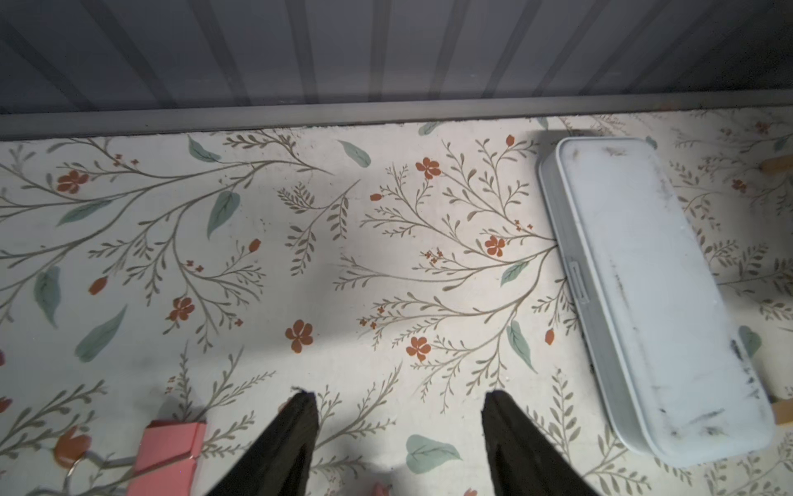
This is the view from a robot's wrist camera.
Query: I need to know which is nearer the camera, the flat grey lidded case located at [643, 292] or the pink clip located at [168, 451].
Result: pink clip
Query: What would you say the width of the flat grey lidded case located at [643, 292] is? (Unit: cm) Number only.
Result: 9
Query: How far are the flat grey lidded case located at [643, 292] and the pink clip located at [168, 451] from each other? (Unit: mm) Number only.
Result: 276
